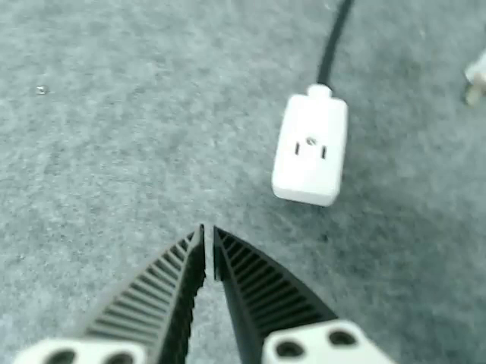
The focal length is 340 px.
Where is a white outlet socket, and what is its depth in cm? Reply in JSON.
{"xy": [310, 152], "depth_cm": 15.3}
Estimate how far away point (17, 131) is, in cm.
20.6
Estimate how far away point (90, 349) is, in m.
0.068
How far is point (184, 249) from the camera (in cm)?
11.2
